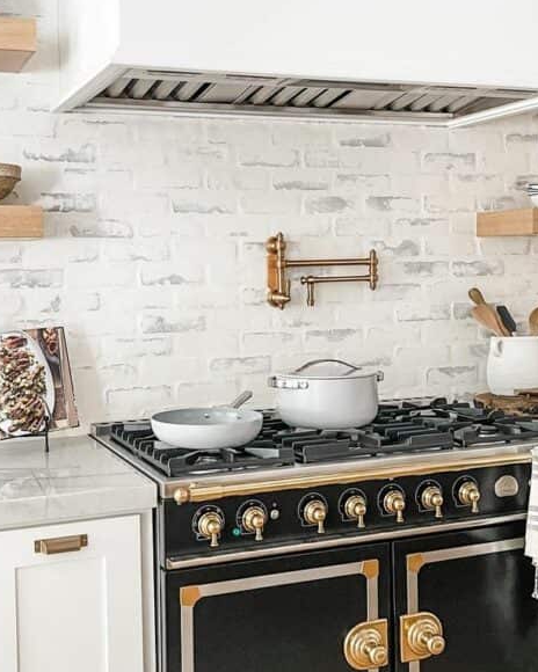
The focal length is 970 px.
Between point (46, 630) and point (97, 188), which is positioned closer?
point (46, 630)

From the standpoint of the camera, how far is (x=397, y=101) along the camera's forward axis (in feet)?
8.72

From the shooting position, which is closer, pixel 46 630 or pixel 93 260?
pixel 46 630

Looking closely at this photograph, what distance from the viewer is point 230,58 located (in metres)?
2.10

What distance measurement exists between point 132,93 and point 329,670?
4.70ft

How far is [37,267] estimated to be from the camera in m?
2.50

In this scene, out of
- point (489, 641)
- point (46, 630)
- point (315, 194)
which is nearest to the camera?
point (46, 630)

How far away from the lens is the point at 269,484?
2.07m

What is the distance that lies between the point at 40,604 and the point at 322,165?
148 centimetres

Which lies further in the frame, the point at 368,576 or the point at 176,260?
the point at 176,260

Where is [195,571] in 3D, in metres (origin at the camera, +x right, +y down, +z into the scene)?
(-0.15, 0.49, 2.03)

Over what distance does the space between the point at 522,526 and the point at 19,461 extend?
120cm

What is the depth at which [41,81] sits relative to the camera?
8.11ft

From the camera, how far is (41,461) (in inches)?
88.1

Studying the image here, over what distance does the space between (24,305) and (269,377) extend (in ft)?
2.29

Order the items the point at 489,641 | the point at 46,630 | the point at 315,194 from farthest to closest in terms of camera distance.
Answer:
the point at 315,194, the point at 489,641, the point at 46,630

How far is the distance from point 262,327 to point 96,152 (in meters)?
0.67

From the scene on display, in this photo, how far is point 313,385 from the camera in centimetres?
238

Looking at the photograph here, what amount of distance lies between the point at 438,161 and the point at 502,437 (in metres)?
0.96

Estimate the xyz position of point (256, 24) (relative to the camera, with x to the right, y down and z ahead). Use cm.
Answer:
(-3, -69, 212)

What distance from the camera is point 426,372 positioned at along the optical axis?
9.85ft

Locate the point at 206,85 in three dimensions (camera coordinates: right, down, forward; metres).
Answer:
(-0.15, -0.61, 2.34)

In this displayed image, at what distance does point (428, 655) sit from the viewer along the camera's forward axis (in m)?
2.26
